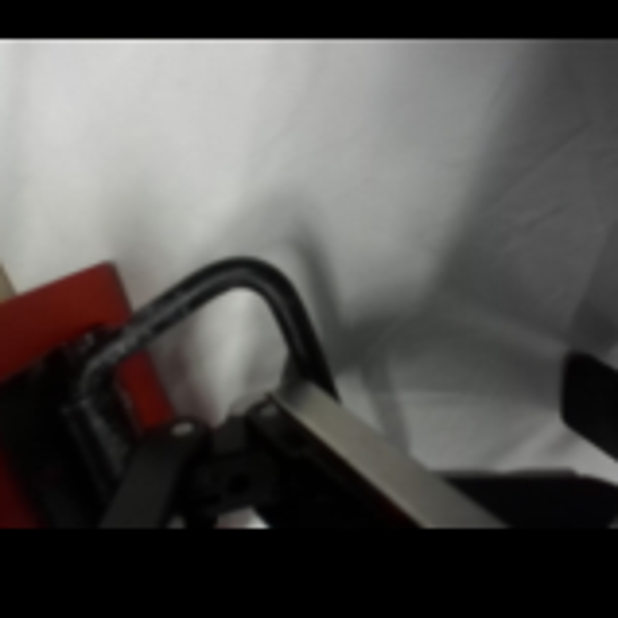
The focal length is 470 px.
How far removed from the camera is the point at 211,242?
0.15 m

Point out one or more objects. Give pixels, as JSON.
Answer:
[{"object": "dark loop handle", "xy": [204, 316]}]

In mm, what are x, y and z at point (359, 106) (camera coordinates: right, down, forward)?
(14, -57, 128)

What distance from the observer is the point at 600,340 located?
0.13 m

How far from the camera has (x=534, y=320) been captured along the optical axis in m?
0.14

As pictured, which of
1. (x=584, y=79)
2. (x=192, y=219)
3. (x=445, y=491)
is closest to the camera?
(x=445, y=491)

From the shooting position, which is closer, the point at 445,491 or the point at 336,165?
the point at 445,491

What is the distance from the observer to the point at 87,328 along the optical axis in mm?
136

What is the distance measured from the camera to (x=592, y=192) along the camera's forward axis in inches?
4.76

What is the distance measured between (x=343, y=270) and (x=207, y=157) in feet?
0.17

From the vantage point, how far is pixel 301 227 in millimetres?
143

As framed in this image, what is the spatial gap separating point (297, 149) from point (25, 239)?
10.0cm

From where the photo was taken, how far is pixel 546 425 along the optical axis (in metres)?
0.14

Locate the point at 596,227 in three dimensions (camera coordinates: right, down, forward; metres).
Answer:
(0.080, -0.023, 0.123)

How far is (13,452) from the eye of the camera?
0.368 feet

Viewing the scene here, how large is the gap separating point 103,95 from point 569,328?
0.16m

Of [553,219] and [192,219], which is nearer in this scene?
[553,219]

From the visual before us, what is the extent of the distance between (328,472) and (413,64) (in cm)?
10.5
